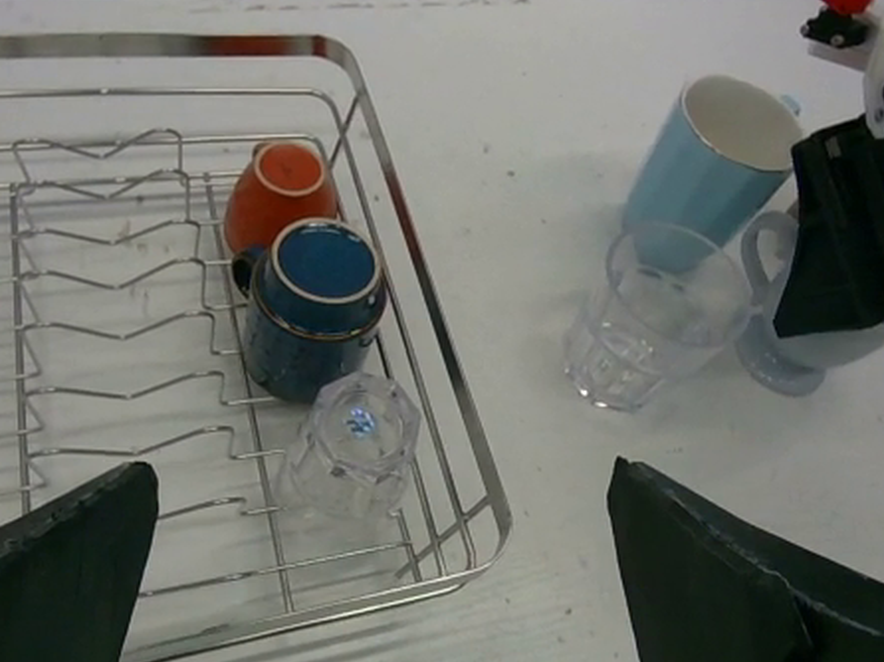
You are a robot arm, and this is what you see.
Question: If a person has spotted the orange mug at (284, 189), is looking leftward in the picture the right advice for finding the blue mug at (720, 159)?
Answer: no

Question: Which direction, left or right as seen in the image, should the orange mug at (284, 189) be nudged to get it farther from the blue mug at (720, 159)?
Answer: left

